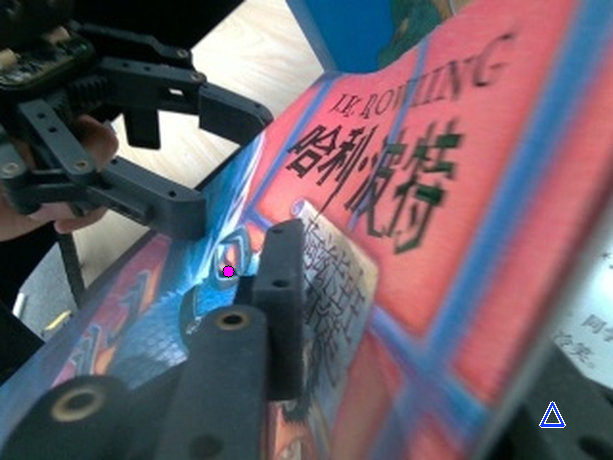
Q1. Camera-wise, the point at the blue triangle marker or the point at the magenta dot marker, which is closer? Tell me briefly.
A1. The point at the blue triangle marker is closer.

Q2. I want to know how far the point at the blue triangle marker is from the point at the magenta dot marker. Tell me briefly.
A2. approx 4 in

